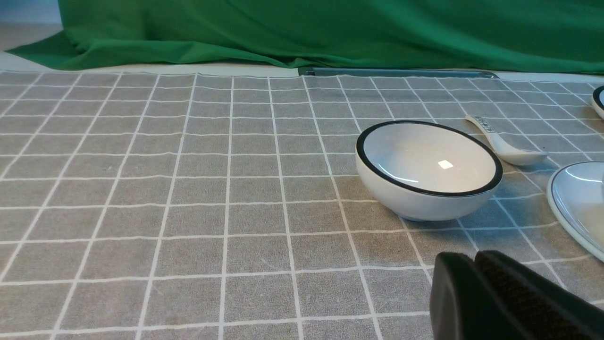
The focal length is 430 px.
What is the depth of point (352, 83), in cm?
58.6
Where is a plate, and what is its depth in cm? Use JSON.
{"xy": [575, 187], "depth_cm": 38.7}
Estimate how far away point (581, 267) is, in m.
0.325
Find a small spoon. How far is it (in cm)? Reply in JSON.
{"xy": [519, 157], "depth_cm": 42.4}
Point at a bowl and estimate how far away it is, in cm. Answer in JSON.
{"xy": [431, 171], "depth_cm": 37.2}
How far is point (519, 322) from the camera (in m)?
0.086
